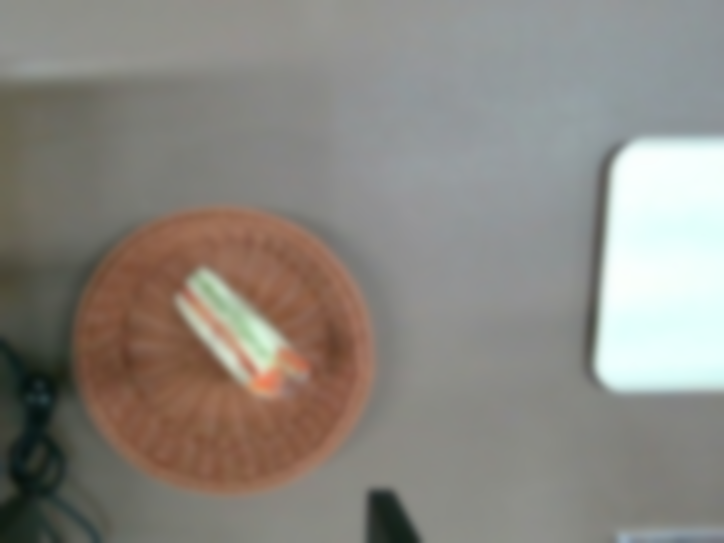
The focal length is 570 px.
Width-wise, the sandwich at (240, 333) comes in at 5.2 centimeters.
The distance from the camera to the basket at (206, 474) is 58.2 centimeters.
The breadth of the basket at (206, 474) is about 28.9 centimeters.
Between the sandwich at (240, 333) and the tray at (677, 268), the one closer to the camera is the sandwich.
